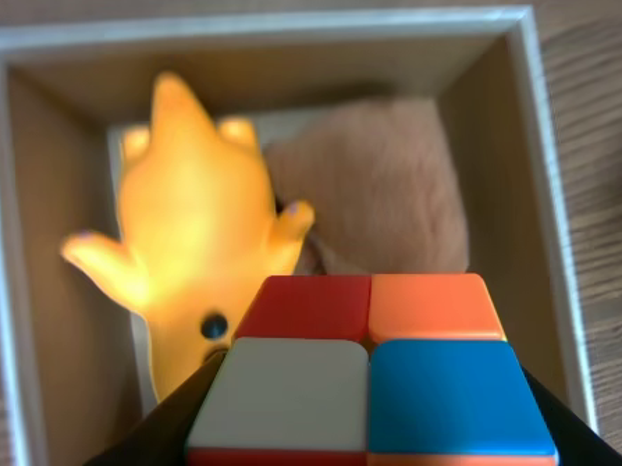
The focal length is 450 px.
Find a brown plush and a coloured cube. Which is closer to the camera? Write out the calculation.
Brown plush: pixel (363, 164), depth ≈ 17.4 cm
Coloured cube: pixel (429, 306), depth ≈ 9.2 cm
Depths: 9.2 < 17.4
Closer: coloured cube
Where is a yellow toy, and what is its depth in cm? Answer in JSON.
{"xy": [206, 242], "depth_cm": 18.0}
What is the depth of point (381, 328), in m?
0.09
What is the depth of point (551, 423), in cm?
6.7
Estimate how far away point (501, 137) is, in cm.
19.2
